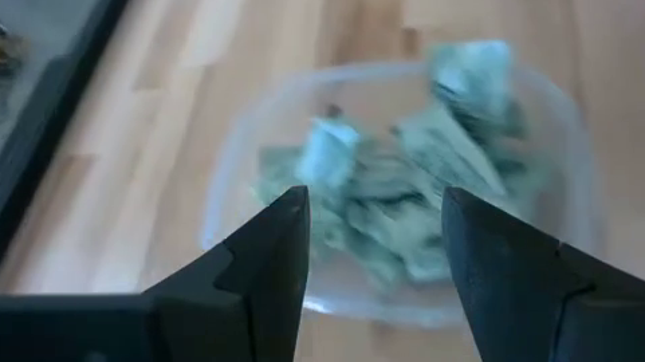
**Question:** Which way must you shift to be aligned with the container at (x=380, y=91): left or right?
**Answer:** Right

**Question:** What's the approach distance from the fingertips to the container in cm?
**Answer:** Roughly 13.3 cm

